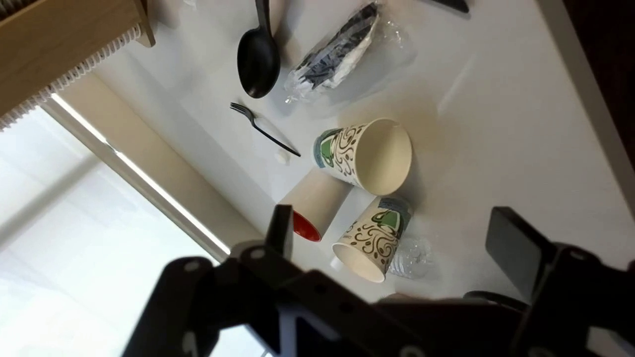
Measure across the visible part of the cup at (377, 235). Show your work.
Physical size ~ 7.1 cm
Edge pixels: (351, 225), (398, 244)
Size in the image = sqrt((398 - 351)**2 + (244 - 225)**2) = 51 px
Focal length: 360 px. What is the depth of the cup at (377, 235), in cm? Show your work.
Depth = focal length * physical size / size in the image = 360 * 7.1 / 51 = 50.1 cm
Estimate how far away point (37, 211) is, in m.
0.992
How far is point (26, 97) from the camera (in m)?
0.459
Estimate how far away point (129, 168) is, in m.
1.092
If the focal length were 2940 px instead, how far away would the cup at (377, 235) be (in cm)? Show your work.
Depth = focal length * physical size / size in the image = 2940 * 7.1 / 51 = 409.3 cm
